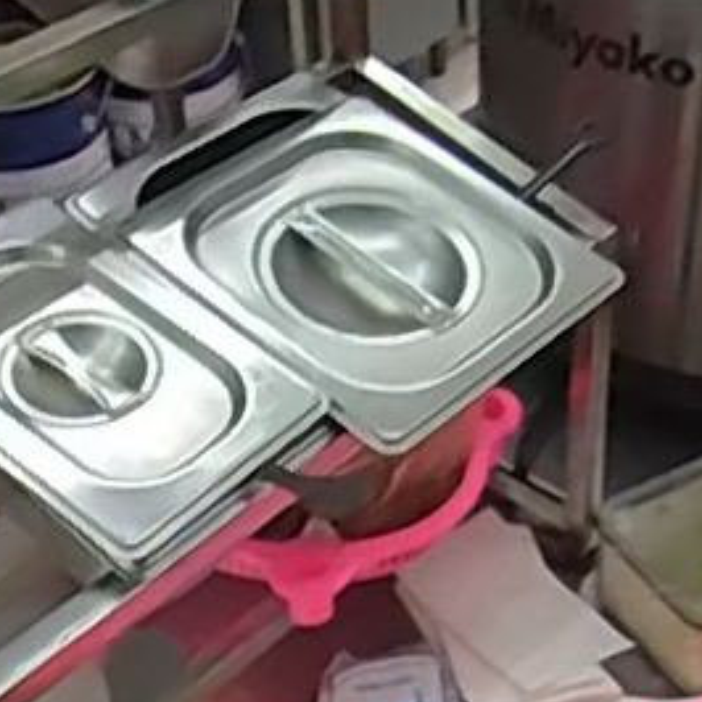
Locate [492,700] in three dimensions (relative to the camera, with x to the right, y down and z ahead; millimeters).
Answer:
(72, 178, 767)

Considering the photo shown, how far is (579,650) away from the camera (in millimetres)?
793

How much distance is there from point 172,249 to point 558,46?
31.6 centimetres

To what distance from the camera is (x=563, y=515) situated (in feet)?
2.860

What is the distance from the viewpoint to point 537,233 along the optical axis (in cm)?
71.2

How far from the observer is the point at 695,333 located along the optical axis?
98.7 cm

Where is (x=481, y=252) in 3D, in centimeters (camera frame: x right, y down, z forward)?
(6.2, -4.7, 71.0)

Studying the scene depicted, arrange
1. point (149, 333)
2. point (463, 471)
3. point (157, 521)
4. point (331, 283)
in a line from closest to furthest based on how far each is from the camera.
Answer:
point (157, 521) → point (149, 333) → point (331, 283) → point (463, 471)

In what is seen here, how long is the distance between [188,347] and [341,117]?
17.7 centimetres

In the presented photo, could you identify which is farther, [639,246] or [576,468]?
[639,246]

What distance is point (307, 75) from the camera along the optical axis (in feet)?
2.705

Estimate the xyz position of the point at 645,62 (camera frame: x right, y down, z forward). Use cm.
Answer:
(16.4, -16.2, 83.5)

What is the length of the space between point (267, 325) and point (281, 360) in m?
0.024

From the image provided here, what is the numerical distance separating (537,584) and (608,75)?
29.3 cm

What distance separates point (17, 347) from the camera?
0.634 meters

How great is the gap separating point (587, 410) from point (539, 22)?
23.6 centimetres

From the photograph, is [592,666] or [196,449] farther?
[592,666]

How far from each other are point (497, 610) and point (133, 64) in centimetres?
34.4

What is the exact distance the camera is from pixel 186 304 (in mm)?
657

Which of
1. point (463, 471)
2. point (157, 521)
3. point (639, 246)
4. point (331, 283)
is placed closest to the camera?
point (157, 521)

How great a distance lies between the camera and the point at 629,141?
891mm

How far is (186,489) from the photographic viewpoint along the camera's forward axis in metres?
0.574

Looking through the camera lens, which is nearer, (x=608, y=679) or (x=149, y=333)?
(x=149, y=333)
